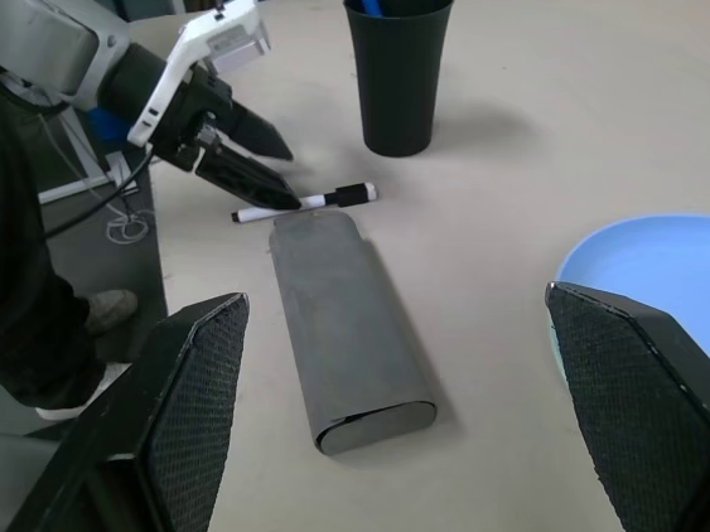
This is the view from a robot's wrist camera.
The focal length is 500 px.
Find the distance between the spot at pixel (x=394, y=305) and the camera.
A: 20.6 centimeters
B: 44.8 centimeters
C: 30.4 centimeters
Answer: C
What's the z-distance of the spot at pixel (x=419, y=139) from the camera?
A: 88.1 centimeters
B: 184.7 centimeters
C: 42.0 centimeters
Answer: C
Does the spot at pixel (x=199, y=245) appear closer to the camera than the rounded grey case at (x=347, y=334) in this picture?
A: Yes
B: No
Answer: B
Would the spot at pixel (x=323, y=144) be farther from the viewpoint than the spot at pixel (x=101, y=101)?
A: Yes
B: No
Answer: A
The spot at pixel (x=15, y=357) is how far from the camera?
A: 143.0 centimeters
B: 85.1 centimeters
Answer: B
